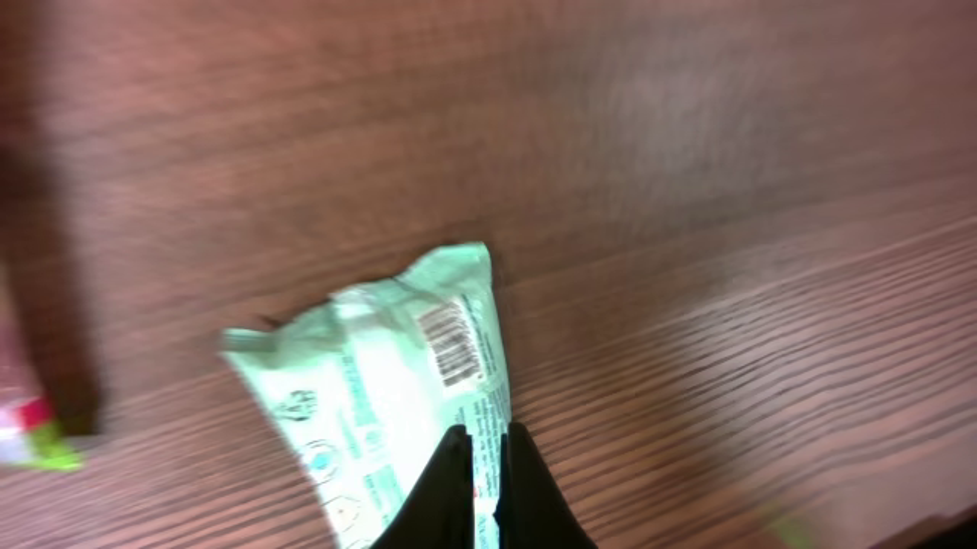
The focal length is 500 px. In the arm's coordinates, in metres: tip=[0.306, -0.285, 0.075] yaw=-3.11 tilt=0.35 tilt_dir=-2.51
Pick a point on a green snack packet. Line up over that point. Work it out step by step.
Green snack packet: pixel (377, 372)
Where the gripper would land: (426, 332)
Gap right in the image ≈ -0.015 m
Gap up in the image ≈ -0.011 m
Image right, in the arm's axes = (cos(yaw), sin(yaw)) = (cos(-3.11), sin(-3.11)) = (-1.000, -0.032)
Image up, in the arm's axes = (-sin(yaw), cos(yaw)) = (0.032, -1.000)
Move = gap right × image right + gap up × image up = -0.015 × (-1.000, -0.032) + (-0.011) × (0.032, -1.000) = (0.015, 0.011) m
New position = tip + move = (0.306, -0.285) + (0.015, 0.011) = (0.321, -0.274) m
Length of the move = √(0.015² + 0.011²) = 0.019 m
Already lined up (within 0.02 m)? 0.019 < 0.02, so yes
